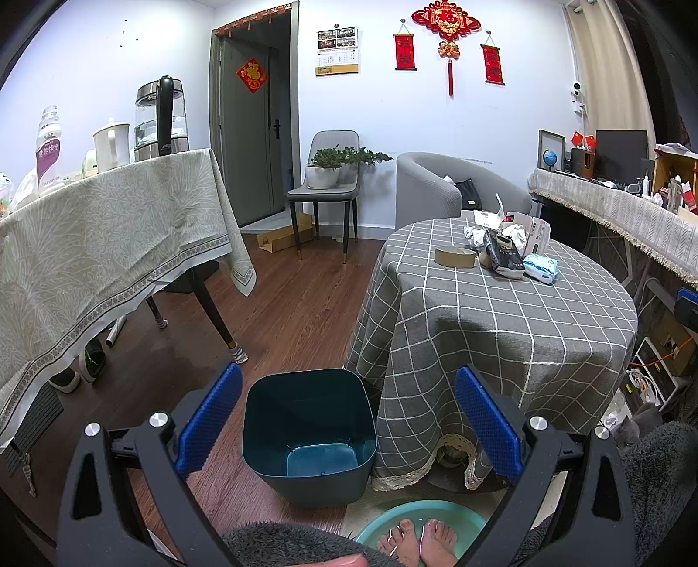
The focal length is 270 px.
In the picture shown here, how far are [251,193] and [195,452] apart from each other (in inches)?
111.24

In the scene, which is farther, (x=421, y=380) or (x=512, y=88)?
(x=512, y=88)

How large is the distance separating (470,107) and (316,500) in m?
2.124

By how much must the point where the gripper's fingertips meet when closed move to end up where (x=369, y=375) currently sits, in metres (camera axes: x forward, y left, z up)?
(0.367, -0.044, -0.132)

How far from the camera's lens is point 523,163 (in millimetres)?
1452

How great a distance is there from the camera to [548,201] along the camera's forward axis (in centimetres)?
131.1

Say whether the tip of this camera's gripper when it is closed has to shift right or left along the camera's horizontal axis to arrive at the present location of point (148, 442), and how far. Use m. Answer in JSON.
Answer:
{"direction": "left", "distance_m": 0.059}

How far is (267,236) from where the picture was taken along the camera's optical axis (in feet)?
6.375

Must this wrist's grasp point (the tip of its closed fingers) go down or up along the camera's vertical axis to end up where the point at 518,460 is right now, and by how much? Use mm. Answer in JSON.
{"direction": "down", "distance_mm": 17}

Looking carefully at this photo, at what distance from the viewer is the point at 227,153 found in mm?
2114

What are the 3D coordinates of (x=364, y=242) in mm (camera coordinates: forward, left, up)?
(1959, -128, 340)

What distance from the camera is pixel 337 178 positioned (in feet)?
5.306

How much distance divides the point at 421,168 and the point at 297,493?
4.448ft

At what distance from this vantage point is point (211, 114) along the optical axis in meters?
1.797

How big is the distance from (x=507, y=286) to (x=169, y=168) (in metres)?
0.675

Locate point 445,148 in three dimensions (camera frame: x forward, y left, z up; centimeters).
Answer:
(157.3, -67.9, 96.4)

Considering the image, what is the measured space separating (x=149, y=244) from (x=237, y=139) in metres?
2.267

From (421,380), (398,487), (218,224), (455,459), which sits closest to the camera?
(421,380)

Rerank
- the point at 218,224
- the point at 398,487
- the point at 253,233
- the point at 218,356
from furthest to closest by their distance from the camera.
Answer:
1. the point at 253,233
2. the point at 218,356
3. the point at 218,224
4. the point at 398,487

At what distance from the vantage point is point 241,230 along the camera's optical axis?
239.2 centimetres

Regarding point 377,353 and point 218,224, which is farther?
point 218,224

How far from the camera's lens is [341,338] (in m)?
1.038

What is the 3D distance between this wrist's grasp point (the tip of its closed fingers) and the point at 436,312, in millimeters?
183

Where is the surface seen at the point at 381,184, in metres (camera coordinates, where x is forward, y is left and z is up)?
(1.823, -0.251, 0.754)

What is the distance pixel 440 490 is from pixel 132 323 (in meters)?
1.548

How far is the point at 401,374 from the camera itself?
33.4cm

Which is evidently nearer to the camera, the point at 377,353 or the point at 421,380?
the point at 421,380
